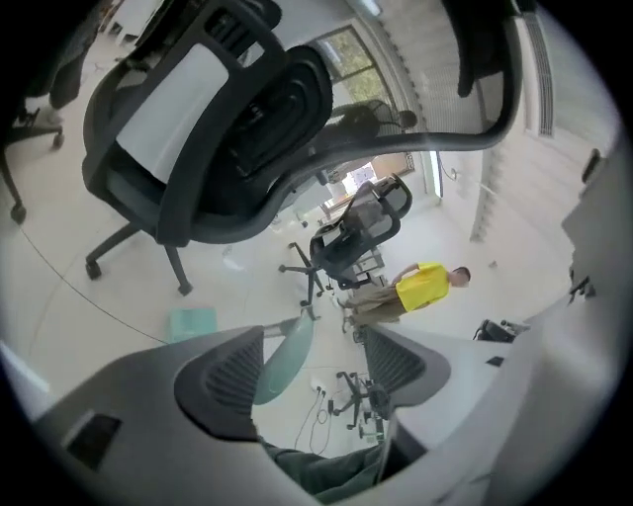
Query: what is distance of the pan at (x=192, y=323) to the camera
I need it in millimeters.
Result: The depth of the pan at (x=192, y=323) is 719 millimeters.
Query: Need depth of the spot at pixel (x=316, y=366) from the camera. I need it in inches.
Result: Relative to the camera, the spot at pixel (x=316, y=366) sits at a depth of 61.3 inches.
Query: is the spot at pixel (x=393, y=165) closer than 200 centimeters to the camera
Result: Nope
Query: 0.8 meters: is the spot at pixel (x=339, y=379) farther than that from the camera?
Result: Yep
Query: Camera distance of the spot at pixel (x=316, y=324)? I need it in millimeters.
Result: In camera coordinates, the spot at pixel (x=316, y=324) has a depth of 1981 millimeters.
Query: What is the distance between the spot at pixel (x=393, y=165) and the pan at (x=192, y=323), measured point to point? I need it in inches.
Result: The 3D distance between the spot at pixel (x=393, y=165) and the pan at (x=192, y=323) comes to 243.6 inches.
